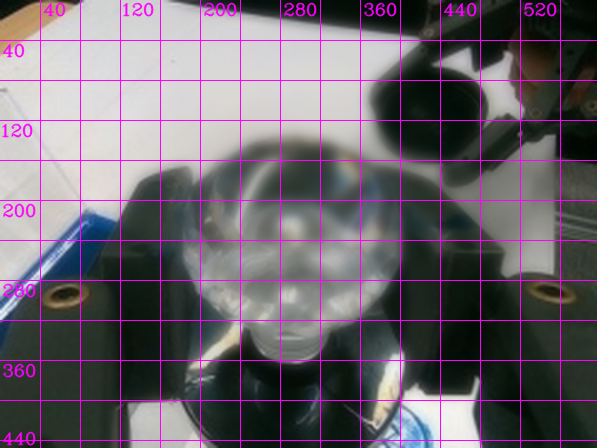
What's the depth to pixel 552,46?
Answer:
27.8 centimetres
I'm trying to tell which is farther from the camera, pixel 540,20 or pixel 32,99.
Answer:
pixel 32,99
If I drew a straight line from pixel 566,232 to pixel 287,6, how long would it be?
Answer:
84.9 centimetres
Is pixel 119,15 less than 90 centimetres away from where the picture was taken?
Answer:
yes
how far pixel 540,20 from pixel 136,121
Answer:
28.7 centimetres
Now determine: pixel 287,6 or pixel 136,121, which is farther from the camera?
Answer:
pixel 287,6
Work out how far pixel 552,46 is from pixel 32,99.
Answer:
38.7 centimetres
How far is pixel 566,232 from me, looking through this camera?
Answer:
127.1 centimetres
